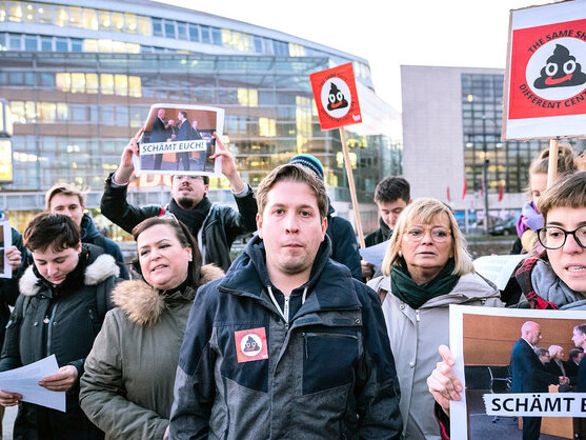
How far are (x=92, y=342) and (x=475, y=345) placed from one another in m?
2.31

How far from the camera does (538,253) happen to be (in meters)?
2.28

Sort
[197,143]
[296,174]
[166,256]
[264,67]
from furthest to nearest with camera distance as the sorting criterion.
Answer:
[264,67], [197,143], [166,256], [296,174]

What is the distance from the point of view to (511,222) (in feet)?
135

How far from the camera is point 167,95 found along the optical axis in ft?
120

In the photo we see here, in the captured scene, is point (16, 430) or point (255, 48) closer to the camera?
point (16, 430)

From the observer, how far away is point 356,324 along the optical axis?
2021mm

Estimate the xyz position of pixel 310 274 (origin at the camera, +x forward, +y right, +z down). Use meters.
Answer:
(2.14, 0.08, 0.24)

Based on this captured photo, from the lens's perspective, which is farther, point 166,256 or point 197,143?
point 197,143

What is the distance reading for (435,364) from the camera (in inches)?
100

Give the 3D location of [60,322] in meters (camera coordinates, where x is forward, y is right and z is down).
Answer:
(2.95, -1.47, 0.65)

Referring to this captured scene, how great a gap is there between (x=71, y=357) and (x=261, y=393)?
160 centimetres

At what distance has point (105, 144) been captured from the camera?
3628 centimetres

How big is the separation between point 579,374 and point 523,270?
0.51 m

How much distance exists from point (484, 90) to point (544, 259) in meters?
67.9

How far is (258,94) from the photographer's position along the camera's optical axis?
36.8m

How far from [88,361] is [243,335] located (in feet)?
3.69

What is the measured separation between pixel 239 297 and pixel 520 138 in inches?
94.5

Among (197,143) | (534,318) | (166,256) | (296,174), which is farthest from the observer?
(197,143)

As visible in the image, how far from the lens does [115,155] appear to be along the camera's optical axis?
3628 centimetres

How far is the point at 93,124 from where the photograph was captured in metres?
36.3

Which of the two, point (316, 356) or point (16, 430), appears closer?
point (316, 356)

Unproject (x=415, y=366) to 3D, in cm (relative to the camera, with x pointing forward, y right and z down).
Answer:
(255, 64, 78)
